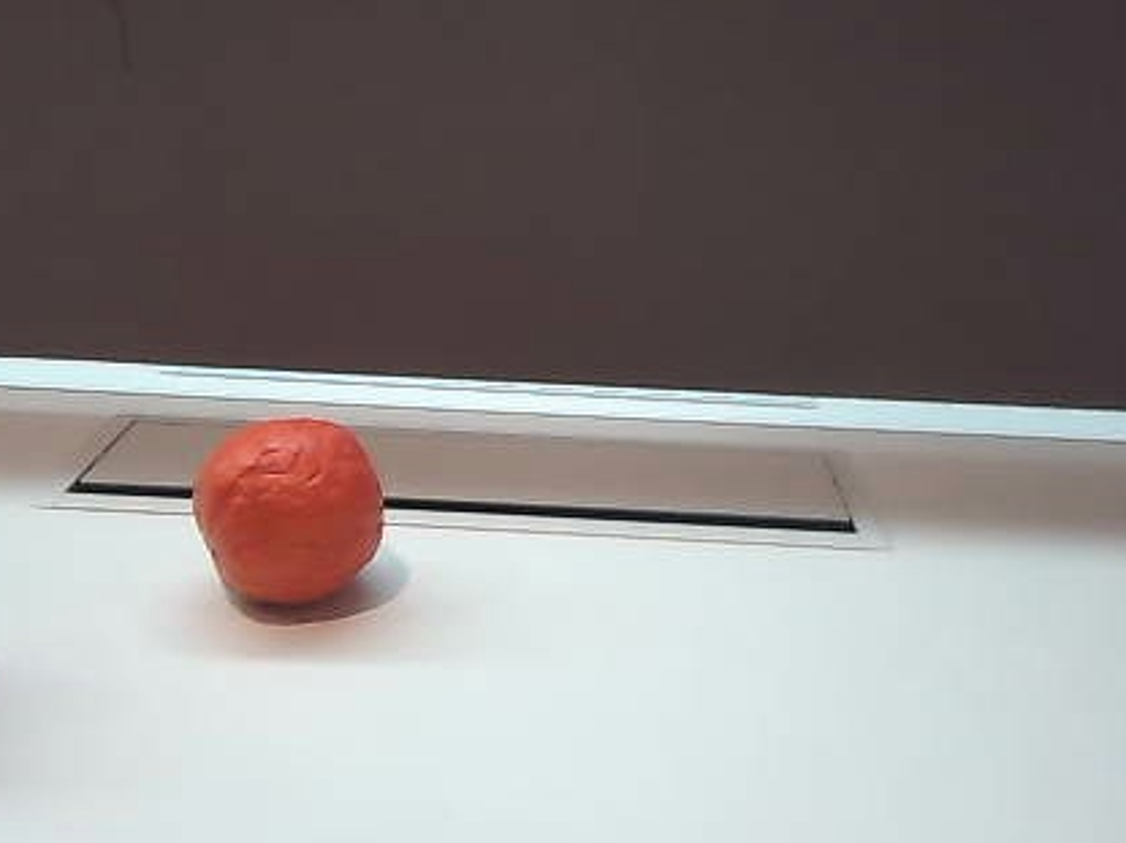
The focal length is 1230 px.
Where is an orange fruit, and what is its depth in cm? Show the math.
Location: (286, 494)
Edges: (193, 510), (381, 510)
Size in pixels = 381 - 193 = 188 px
Physical size ≈ 7.0 cm
Distance = focal length · physical size / size in pixels = 1230 · 7.0 / 188 = 45.8 cm
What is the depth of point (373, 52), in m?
0.608
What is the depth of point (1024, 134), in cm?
61.3
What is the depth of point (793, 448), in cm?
65.4
